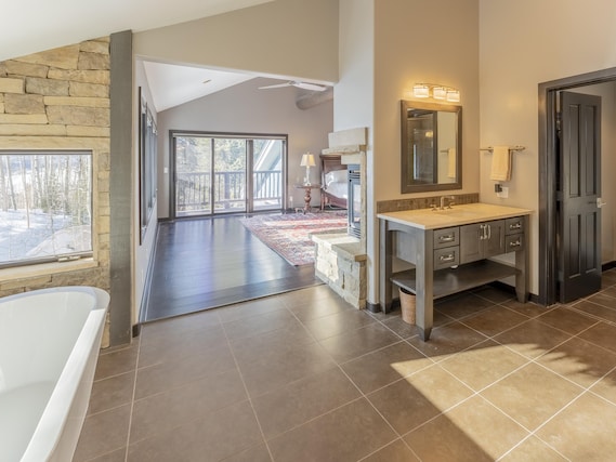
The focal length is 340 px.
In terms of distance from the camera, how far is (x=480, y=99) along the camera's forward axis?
363 centimetres

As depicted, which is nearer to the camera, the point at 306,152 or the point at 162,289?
the point at 162,289

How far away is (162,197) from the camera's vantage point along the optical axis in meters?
8.56

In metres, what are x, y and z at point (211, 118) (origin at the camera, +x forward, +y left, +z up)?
(8.72, 2.42, 2.85)

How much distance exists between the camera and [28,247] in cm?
259

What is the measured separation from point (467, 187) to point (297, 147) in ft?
22.5

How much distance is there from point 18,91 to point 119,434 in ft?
7.43

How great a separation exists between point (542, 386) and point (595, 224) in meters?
2.36

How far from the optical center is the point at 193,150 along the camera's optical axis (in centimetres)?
891

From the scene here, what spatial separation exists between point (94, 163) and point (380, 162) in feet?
7.62

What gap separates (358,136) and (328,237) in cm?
135

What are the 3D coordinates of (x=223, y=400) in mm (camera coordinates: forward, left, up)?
(2056, 501, -1014)

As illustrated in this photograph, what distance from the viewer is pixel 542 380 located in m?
2.13

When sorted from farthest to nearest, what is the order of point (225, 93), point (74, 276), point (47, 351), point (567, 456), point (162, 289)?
point (225, 93)
point (162, 289)
point (74, 276)
point (47, 351)
point (567, 456)

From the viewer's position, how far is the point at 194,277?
4310mm

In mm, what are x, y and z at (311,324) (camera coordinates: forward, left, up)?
(3028, -33, -826)

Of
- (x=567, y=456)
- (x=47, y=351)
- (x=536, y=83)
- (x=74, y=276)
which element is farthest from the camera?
(x=536, y=83)

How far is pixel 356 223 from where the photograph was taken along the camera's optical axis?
3.82 metres

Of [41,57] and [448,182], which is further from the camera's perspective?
[448,182]

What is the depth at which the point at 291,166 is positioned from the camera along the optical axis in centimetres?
990

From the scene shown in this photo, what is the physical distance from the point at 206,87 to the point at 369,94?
15.7ft

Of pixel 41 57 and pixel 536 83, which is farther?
pixel 536 83

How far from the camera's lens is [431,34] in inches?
130
